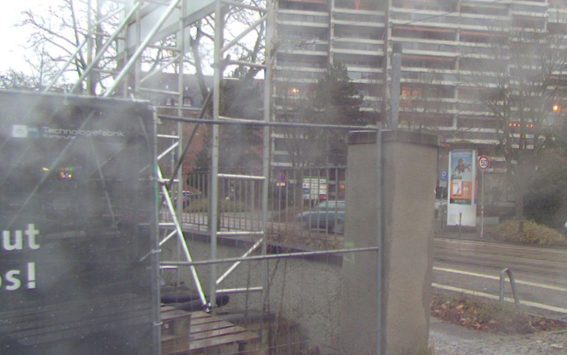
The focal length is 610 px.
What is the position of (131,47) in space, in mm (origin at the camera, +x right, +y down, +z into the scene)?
(-1705, -1399, 7049)

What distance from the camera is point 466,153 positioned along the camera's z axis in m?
29.5

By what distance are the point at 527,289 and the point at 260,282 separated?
6880 millimetres

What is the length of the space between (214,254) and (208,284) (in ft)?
1.20

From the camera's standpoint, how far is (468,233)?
2607 centimetres

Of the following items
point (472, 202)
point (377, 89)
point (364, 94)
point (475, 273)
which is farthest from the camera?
point (364, 94)

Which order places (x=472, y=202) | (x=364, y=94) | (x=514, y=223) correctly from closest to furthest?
(x=514, y=223), (x=472, y=202), (x=364, y=94)

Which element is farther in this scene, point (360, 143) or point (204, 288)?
point (360, 143)

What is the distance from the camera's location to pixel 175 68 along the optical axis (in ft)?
24.1

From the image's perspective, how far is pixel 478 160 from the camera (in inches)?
1033

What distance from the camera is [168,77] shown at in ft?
23.4

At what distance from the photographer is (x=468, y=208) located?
2948 centimetres

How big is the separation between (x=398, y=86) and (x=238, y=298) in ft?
190

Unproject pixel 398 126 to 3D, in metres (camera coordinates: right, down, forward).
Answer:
(9.28, -3.92, 48.60)

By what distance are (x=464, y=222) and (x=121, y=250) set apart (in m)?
23.9

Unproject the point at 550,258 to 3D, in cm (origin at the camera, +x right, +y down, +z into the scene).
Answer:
(708, 205, 1570)

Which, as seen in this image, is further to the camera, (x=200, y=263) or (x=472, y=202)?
(x=472, y=202)

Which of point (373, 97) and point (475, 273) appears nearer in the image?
point (475, 273)

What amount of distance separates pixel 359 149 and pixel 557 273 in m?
49.0

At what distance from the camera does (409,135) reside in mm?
60391

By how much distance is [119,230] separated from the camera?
29.8ft

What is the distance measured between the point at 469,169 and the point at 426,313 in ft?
74.0

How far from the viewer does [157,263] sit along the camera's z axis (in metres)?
7.30
